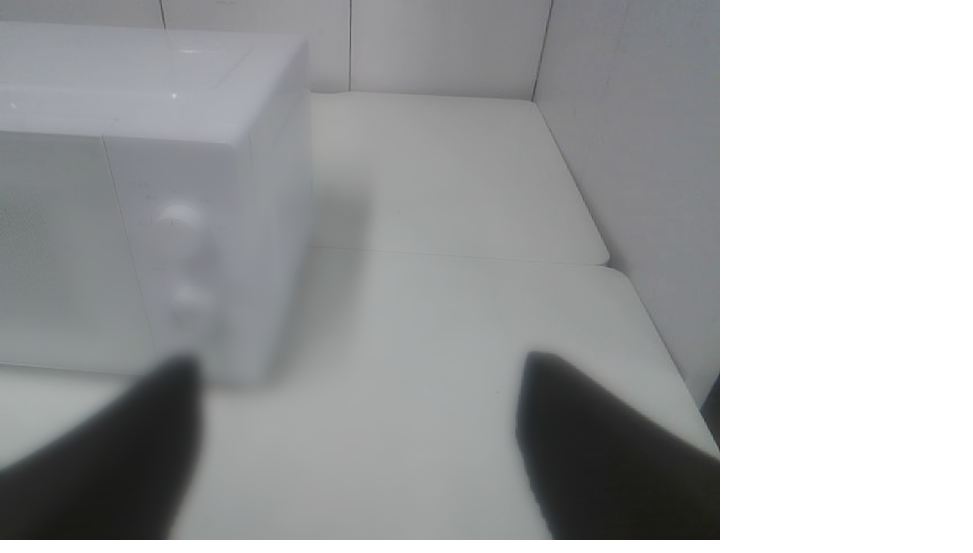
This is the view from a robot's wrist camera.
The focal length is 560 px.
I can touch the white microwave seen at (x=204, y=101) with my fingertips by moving 11.4 centimeters left, 2.2 centimeters up and 35.0 centimeters forward.
